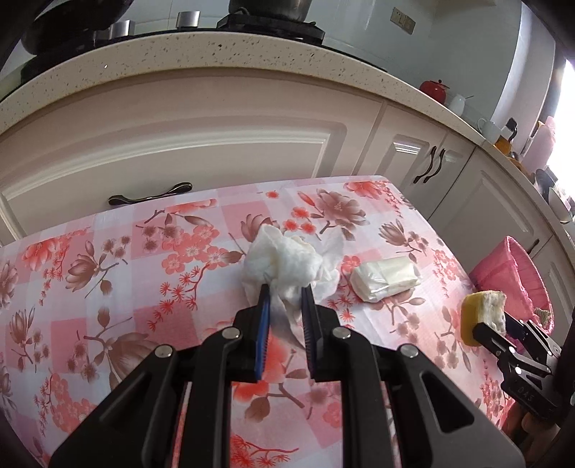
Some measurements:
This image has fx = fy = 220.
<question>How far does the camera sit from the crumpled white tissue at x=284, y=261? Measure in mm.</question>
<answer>Its depth is about 119 millimetres.</answer>
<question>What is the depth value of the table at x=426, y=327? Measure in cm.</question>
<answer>21 centimetres from the camera.</answer>
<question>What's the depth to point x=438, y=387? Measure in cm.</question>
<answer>Around 5 centimetres.</answer>
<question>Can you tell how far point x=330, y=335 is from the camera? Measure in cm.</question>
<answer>Looks like 8 centimetres.</answer>
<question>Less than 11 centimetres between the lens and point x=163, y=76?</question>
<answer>Nope</answer>
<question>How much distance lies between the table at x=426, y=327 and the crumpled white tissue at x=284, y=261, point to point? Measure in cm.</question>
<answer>That's roughly 21 centimetres.</answer>
